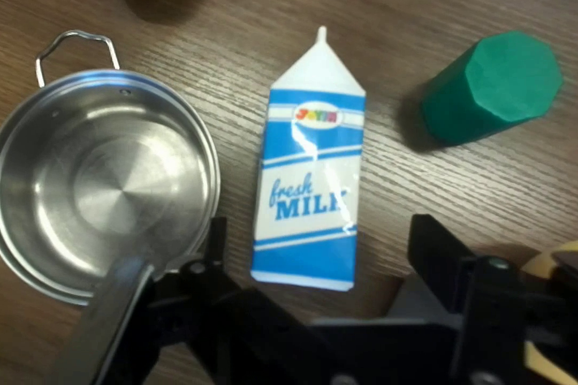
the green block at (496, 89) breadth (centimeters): 3.8
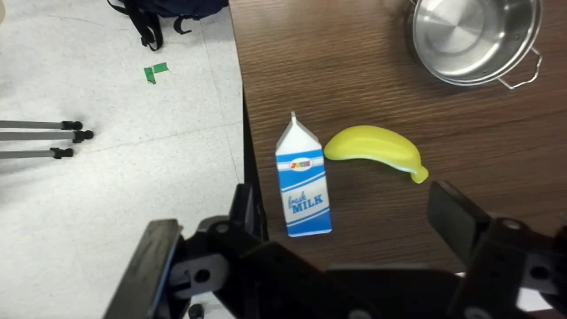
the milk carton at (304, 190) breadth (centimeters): 4.0
